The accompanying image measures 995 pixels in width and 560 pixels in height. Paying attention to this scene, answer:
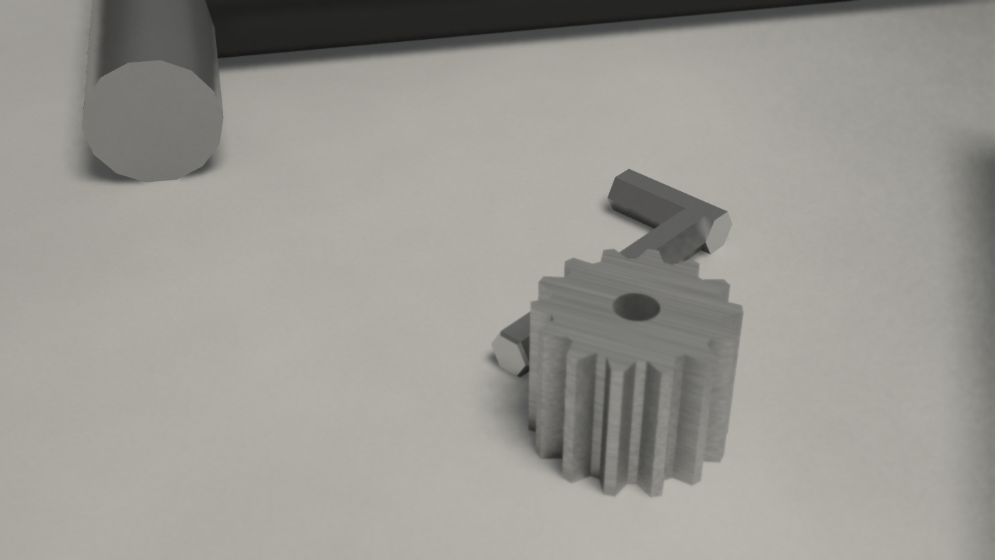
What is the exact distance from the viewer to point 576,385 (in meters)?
0.191

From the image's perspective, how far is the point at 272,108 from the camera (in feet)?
0.978

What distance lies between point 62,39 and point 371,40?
76 mm

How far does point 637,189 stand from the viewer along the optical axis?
256mm

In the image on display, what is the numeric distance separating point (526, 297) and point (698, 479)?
0.174ft

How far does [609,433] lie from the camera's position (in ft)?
0.631

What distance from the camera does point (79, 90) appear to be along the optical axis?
0.305 metres

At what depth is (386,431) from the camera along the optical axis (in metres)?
0.211

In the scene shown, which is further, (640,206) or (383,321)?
(640,206)

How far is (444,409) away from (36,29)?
0.578 feet

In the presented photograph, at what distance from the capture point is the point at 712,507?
0.197 m

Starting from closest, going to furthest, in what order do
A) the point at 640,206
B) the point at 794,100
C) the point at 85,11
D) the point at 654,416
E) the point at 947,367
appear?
1. the point at 654,416
2. the point at 947,367
3. the point at 640,206
4. the point at 794,100
5. the point at 85,11

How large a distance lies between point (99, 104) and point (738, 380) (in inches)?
5.20

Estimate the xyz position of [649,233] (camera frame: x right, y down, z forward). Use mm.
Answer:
(27, -8, 243)

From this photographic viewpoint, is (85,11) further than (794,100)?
Yes

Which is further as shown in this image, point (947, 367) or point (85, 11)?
point (85, 11)

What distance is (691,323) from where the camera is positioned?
19.5cm

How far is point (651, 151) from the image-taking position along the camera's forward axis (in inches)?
11.12

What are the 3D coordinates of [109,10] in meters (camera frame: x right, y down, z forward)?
(-0.080, -0.056, 0.281)

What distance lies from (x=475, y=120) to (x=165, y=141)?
0.066 metres

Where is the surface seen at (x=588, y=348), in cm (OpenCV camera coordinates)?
(1.3, 1.0, 19.0)

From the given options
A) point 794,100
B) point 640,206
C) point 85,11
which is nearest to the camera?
point 640,206

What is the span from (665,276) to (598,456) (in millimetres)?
29
